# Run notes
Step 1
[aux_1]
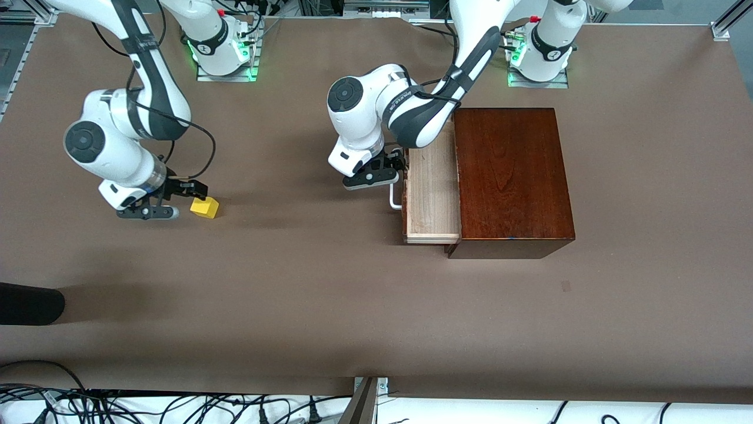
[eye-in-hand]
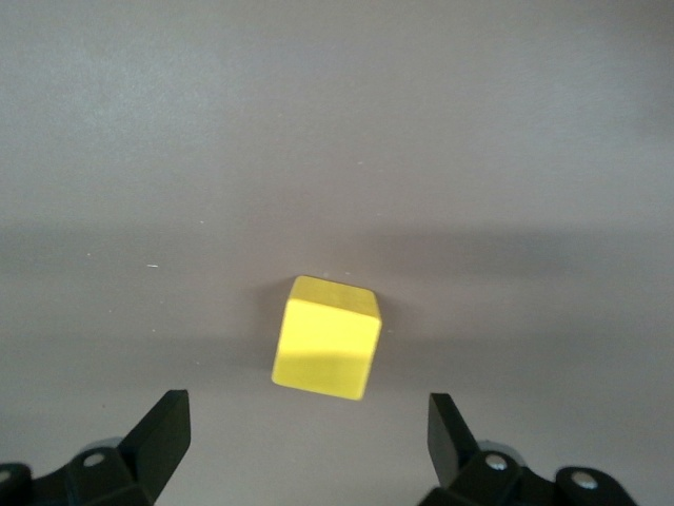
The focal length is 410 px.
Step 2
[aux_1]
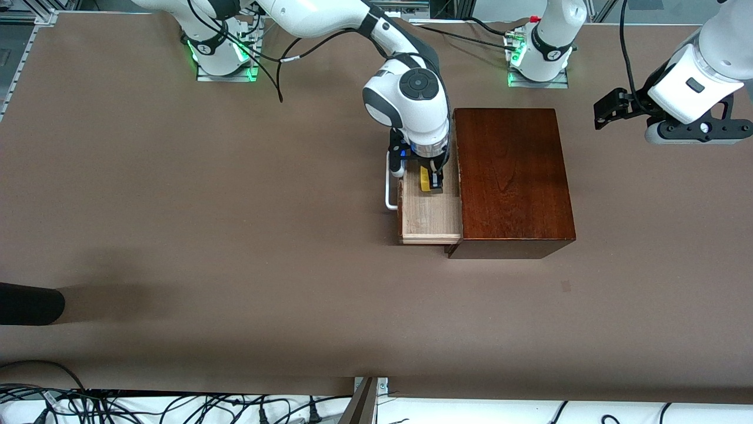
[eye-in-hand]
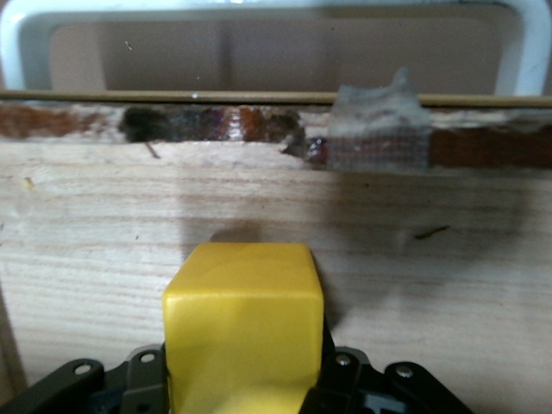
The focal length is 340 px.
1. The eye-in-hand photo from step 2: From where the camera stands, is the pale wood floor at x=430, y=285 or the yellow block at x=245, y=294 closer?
The yellow block
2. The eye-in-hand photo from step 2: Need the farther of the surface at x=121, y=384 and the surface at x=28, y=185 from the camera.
The surface at x=28, y=185
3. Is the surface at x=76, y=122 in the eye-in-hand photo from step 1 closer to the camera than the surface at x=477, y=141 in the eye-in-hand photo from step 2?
No
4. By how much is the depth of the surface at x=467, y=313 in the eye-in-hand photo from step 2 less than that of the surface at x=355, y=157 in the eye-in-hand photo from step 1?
0.084 m
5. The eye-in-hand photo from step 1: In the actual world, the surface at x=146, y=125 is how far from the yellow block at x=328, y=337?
0.159 m
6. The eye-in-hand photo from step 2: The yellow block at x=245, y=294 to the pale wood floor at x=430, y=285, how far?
0.093 m
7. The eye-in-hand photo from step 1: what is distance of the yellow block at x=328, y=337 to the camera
0.212 m
